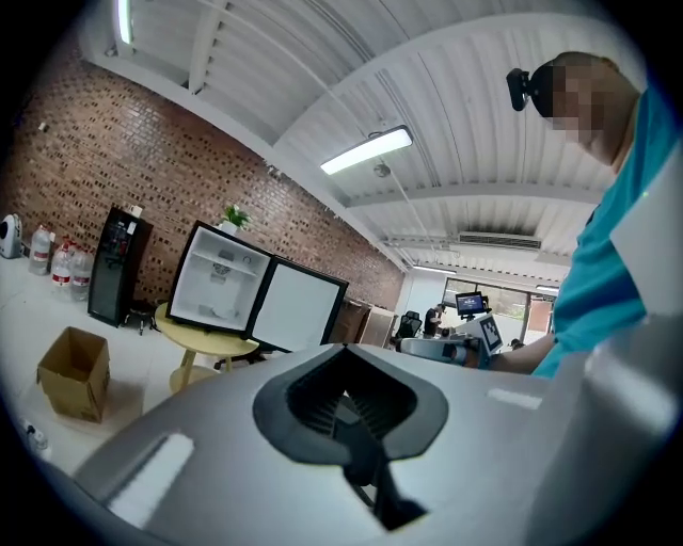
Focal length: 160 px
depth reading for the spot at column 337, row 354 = 0.093 metres.
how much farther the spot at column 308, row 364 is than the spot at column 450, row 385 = 0.026 metres.
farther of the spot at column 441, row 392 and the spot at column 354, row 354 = The spot at column 354, row 354.
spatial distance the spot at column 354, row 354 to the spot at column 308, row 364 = 0.029 metres.
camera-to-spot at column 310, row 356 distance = 0.083 metres.
